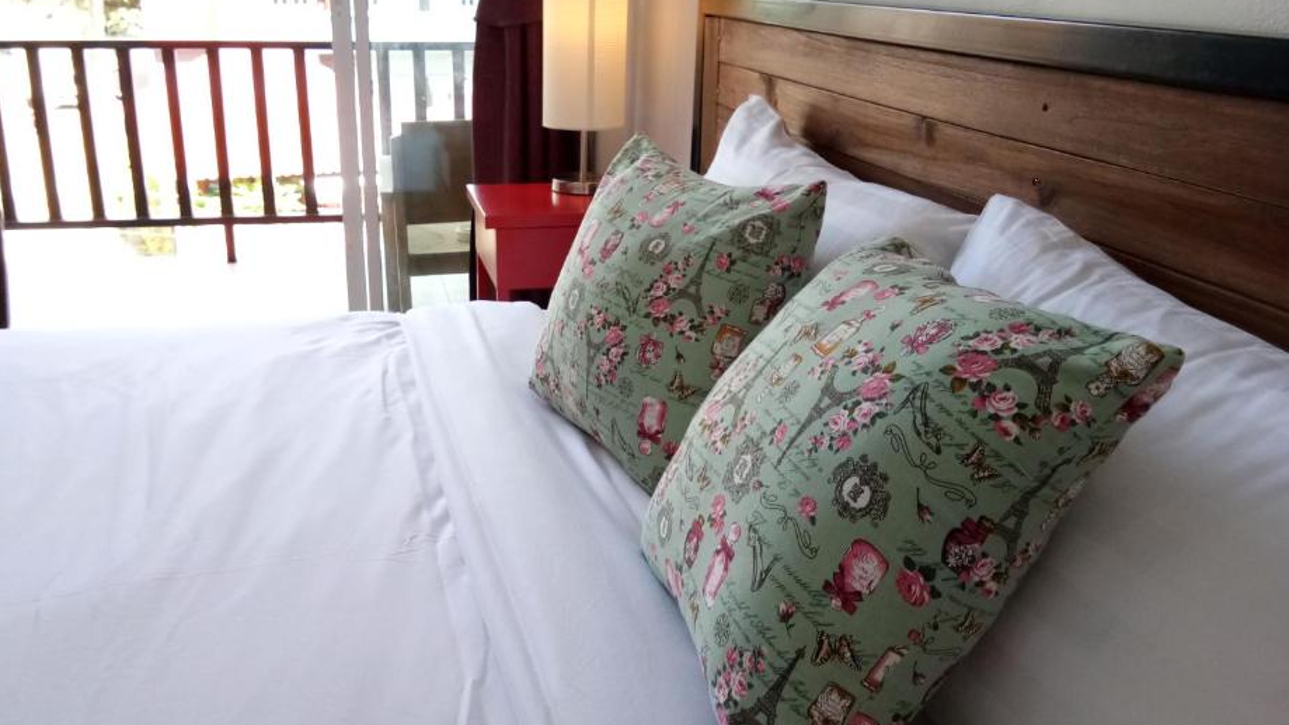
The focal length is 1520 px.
**Question:** Is it the table lamp or the white pillow at (x=845, y=199) that's closer to the camera?
**Answer:** the white pillow

**Question:** What's the z-distance of the chair on balcony at (x=427, y=205) from the camera? (in metres)
**Answer:** about 3.5m

